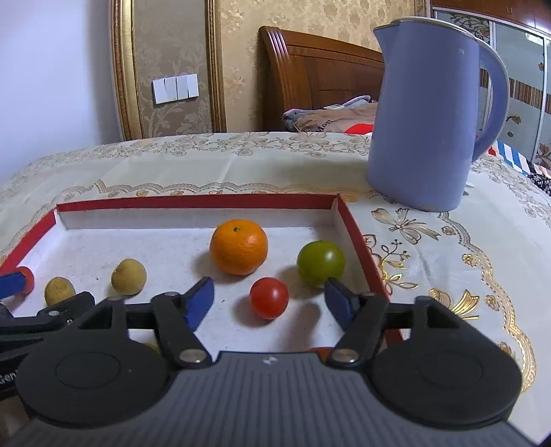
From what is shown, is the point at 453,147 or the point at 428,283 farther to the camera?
the point at 453,147

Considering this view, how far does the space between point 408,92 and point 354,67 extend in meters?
1.36

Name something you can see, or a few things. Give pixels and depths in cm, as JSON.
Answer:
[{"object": "green tomato", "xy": [321, 263], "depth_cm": 16.9}, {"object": "cream embroidered tablecloth", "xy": [450, 249], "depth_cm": 21.5}, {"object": "lavender-blue kettle", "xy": [426, 117], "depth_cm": 23.6}, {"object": "red cherry tomato", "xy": [268, 298], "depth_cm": 15.1}, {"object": "orange", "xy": [239, 247], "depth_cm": 17.6}, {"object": "shallow red-rimmed tray", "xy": [349, 221], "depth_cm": 20.3}]

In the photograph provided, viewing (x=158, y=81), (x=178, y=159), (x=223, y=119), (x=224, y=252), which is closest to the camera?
(x=224, y=252)

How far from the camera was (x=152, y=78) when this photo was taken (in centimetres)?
71.5

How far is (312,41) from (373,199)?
117.9 centimetres

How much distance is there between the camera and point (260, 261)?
184 mm

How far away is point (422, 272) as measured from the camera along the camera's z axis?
19.3cm

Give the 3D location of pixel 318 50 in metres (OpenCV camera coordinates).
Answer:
(0.229, -0.888, 1.104)

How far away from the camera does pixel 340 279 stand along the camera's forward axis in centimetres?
18.6

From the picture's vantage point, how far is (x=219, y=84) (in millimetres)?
890

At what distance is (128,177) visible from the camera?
35.6cm

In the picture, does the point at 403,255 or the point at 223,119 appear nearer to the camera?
the point at 403,255

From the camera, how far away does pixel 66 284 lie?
5.73 inches

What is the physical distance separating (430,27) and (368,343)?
305 mm

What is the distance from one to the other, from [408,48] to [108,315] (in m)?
0.34

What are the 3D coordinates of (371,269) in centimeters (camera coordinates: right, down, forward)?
(6.2, 3.0, 15.9)

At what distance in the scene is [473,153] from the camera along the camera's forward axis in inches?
10.76
